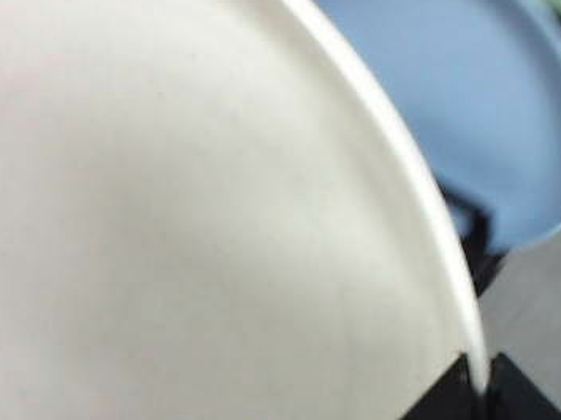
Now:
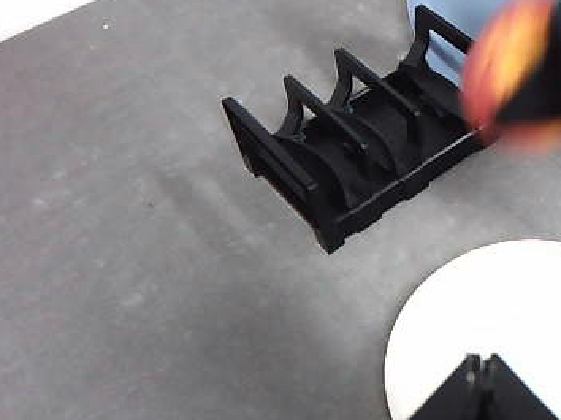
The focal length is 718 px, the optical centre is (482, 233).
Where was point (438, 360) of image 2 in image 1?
out of view
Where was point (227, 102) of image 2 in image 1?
hidden
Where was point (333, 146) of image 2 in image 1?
hidden
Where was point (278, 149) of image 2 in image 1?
out of view
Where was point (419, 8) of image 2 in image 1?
hidden
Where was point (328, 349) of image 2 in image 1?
out of view
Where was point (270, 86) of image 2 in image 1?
hidden
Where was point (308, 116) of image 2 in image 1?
hidden
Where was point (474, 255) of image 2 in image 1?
out of view
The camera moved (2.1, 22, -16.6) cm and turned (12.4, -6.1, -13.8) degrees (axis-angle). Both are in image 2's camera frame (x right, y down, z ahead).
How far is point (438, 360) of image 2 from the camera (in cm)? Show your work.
In image 1: out of view, so can't triangulate
Depth ~ 50.4 cm
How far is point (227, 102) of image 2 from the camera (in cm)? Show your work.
In image 1: hidden, so can't triangulate
Depth ~ 55.2 cm
